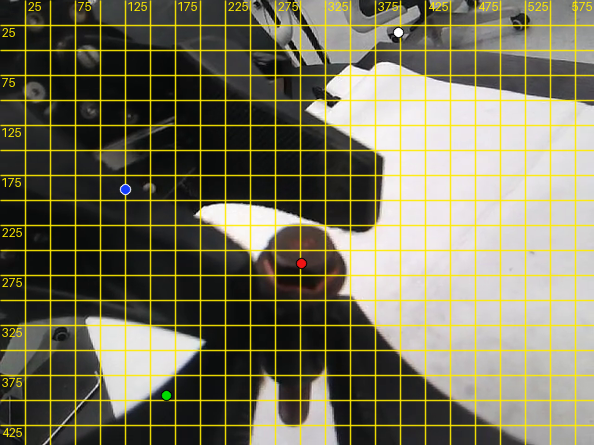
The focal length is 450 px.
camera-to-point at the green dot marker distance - 2.8in
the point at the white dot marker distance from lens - 81.2in
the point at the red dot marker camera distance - 3.9in
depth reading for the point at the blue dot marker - 3.4in
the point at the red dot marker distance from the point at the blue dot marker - 1.5in
